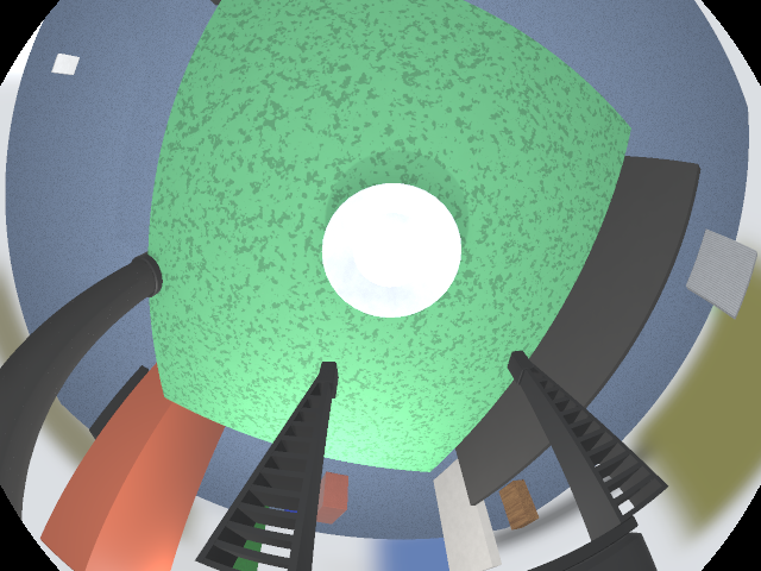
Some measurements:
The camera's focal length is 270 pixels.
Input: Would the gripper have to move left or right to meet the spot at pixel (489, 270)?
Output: Right, I think.
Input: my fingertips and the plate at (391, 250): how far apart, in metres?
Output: The gap is 0.276 m.
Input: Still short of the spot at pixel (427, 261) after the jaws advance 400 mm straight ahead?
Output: No
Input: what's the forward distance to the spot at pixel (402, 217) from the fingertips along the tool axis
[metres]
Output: 0.277 m or so.
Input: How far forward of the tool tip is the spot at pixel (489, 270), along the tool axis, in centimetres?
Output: That'd be 28.3 cm.
